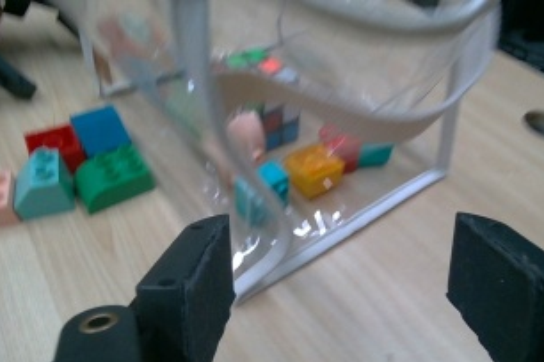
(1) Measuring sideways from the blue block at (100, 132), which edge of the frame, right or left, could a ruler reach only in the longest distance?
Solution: Right.
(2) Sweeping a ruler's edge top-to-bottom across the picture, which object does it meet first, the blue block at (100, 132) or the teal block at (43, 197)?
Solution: The blue block.
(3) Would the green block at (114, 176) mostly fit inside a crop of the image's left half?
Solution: Yes.
